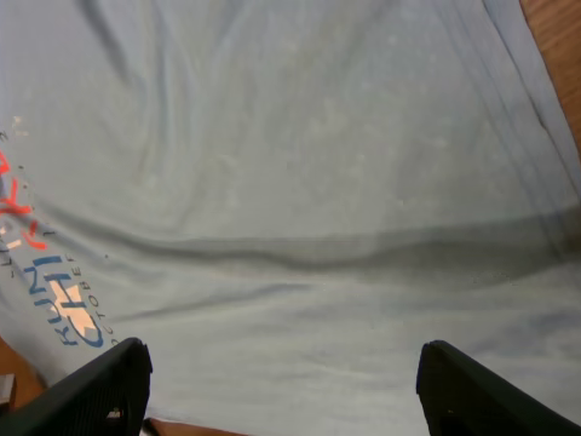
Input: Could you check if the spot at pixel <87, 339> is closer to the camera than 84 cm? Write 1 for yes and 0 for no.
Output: 1
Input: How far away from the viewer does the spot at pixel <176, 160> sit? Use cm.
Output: 27.3 cm
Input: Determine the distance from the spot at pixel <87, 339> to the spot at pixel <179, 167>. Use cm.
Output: 29.6 cm
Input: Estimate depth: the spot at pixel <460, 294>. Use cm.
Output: 20.9 cm
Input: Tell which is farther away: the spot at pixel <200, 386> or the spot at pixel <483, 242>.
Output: the spot at pixel <200, 386>
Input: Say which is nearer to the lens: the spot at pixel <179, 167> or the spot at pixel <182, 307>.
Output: the spot at pixel <179, 167>
